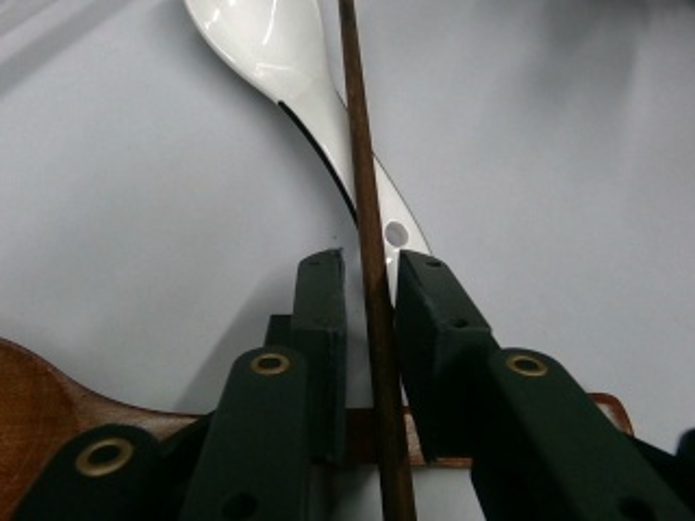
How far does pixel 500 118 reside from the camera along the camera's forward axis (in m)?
0.164

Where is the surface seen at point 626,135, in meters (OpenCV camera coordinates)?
(0.101, -0.045, 0.174)

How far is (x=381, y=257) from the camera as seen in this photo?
96 millimetres

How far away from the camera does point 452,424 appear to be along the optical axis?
0.072 meters

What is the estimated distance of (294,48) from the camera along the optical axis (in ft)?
0.439

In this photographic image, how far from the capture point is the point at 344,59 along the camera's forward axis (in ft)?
0.485

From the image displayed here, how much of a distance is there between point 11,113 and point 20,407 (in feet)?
0.273

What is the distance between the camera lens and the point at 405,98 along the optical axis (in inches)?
6.23

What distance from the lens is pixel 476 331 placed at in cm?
7.0

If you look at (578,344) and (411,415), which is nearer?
(411,415)

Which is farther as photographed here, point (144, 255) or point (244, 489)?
point (144, 255)

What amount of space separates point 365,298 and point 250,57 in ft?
0.262

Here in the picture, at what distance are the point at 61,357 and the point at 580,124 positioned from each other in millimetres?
176

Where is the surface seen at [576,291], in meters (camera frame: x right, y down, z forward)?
(0.064, 0.009, 0.134)

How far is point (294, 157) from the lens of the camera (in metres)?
0.136

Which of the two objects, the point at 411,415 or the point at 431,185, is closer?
the point at 411,415

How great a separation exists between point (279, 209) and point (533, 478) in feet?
0.302

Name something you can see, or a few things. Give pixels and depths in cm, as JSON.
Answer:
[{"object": "brown chopstick", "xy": [357, 131], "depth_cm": 11.9}, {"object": "white ceramic spoon", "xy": [281, 55], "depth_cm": 13.2}]
